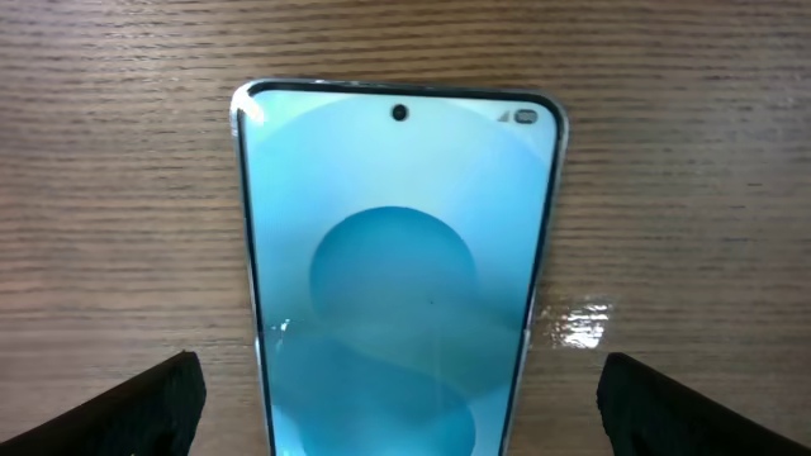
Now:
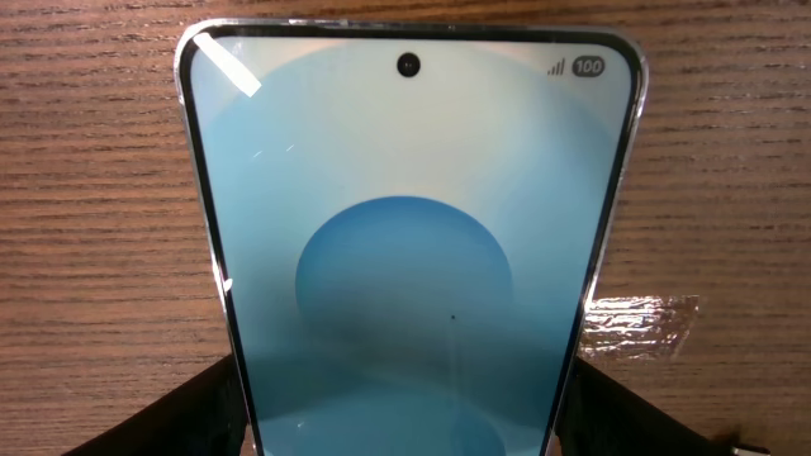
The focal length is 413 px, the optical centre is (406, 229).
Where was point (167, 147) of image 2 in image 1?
[199, 168]
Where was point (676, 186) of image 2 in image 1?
[584, 205]
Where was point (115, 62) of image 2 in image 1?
[167, 106]
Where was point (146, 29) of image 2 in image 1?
[192, 83]
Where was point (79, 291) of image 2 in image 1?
[116, 282]
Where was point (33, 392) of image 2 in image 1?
[66, 370]
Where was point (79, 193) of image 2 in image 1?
[127, 202]
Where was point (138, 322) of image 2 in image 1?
[162, 309]
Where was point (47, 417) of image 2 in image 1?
[75, 394]
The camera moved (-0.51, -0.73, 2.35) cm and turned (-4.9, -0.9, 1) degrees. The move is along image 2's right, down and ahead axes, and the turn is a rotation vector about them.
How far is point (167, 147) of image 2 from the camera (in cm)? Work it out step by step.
Match in image 1: (199, 168)
Lens distortion: small
With the camera's turn undone = (199, 168) rotated by (4.9, 0.9, -1) degrees = (202, 136)
Shift in x = 202 − 167 = 35 px
Pixels from centre = 202 − 406 = -204 px
Depth = (focal length × move right − pixels from centre × move ahead) ÷ shift = (413 × (-0.51) − (-204) × 2.35) ÷ 35 = (-210.63 − (-479.4)) ÷ 35 = 268.77 ÷ 35 = 7.7 cm
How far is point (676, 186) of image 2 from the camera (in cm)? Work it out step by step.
Match in image 1: (584, 205)
Lens distortion: small
With the camera's turn undone = (584, 205) rotated by (4.9, 0.9, -1) degrees = (593, 166)
Shift in x = 593 − 676 = -83 px
Pixels from centre = 593 − 406 = 187 px
Depth = (focal length × move right − pixels from centre × move ahead) ÷ shift = (413 × (-0.51) − 187 × 2.35) ÷ (-83) = (-210.63 − 439.45) ÷ (-83) = -650.08 ÷ (-83) = 7.8 cm
